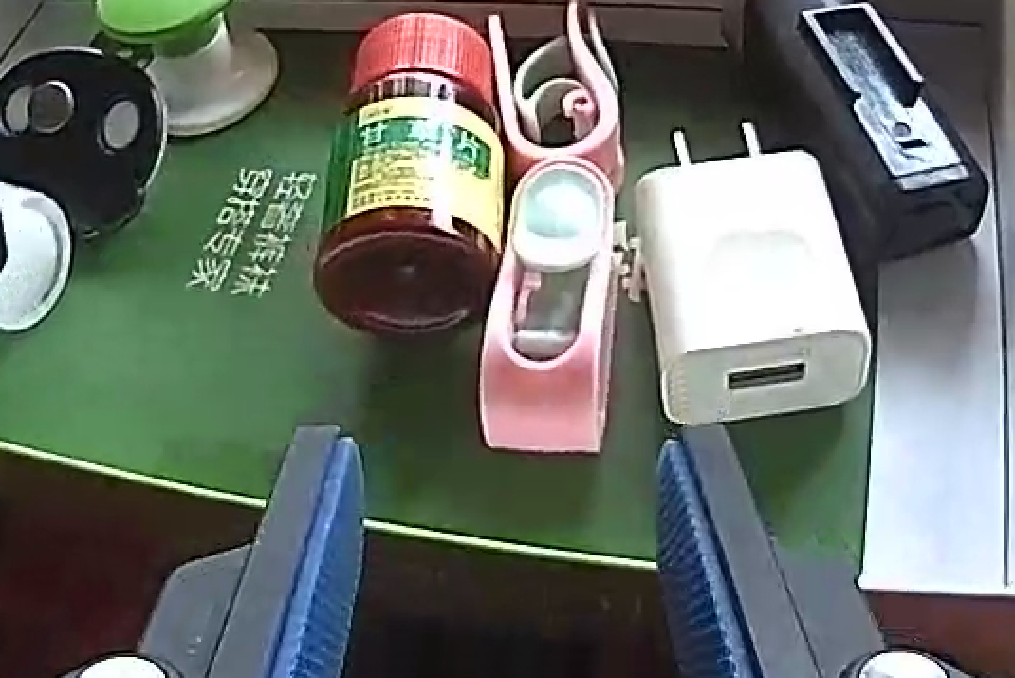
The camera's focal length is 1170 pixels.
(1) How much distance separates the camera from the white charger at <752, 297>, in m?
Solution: Its depth is about 0.177 metres.
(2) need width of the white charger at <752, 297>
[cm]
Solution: Approximately 3.3 centimetres.
